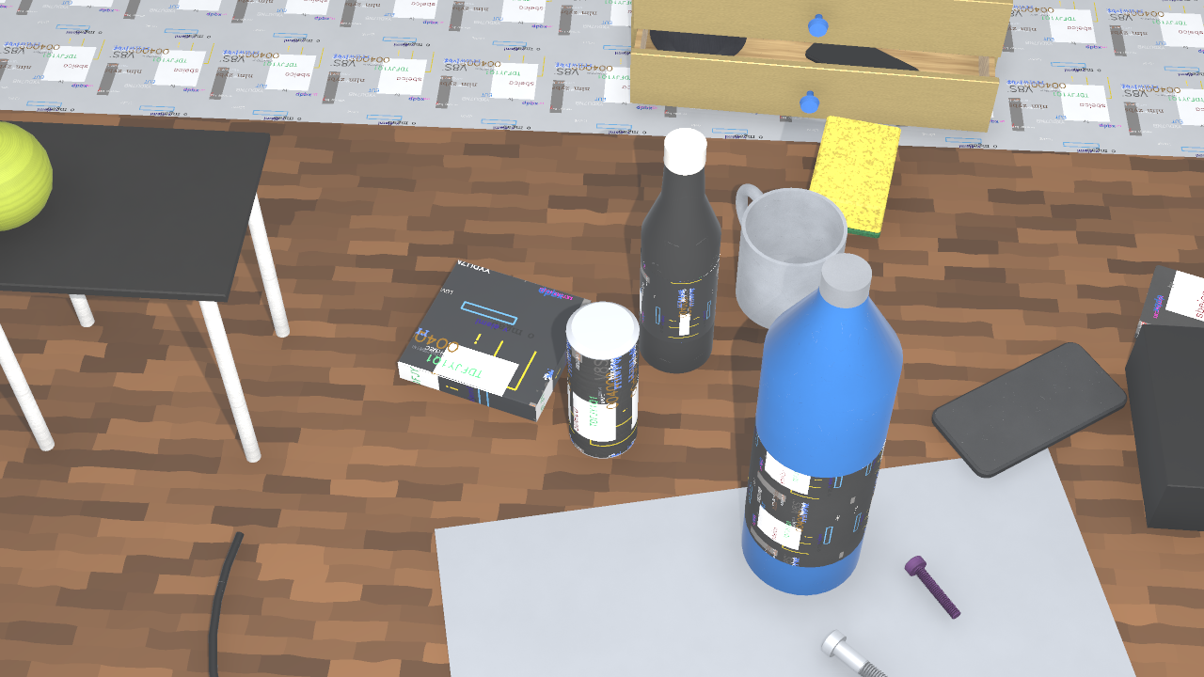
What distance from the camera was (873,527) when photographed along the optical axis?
1.26 m

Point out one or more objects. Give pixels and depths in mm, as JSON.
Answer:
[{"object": "bolt", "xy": [930, 584], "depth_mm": 1220}, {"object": "bottle", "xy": [679, 261], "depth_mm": 1246}]

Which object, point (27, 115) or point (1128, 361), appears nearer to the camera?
point (1128, 361)

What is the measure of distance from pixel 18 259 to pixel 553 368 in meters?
0.41

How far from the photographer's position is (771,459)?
111.8 cm

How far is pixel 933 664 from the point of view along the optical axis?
3.913 feet

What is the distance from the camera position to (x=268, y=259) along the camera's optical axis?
1.30 metres

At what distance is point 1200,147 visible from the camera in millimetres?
2388

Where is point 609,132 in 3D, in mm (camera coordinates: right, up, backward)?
(10, 294, -2411)

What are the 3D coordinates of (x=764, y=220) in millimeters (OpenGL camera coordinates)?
(133, 97, -1385)

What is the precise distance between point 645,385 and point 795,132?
113.8 centimetres

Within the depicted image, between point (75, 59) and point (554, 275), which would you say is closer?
point (554, 275)

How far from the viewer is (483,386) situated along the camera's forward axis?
1.32m

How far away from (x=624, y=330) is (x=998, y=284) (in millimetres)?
375

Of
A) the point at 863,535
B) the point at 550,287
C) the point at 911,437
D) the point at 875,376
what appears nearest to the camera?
the point at 875,376

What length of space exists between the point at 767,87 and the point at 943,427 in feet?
3.77

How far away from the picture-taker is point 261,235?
1.28 meters

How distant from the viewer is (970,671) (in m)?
1.19
